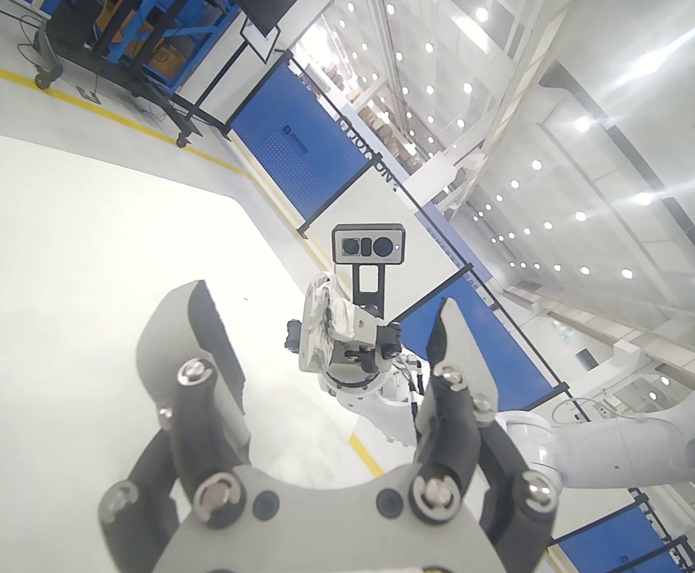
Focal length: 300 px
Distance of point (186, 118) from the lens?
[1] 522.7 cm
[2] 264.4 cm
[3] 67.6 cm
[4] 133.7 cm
2
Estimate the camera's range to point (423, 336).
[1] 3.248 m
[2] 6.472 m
1
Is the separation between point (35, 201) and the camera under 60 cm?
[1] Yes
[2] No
1
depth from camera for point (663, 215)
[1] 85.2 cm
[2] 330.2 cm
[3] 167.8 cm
2
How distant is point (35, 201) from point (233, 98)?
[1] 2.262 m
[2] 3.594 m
2
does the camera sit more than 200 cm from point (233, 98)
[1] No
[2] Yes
2
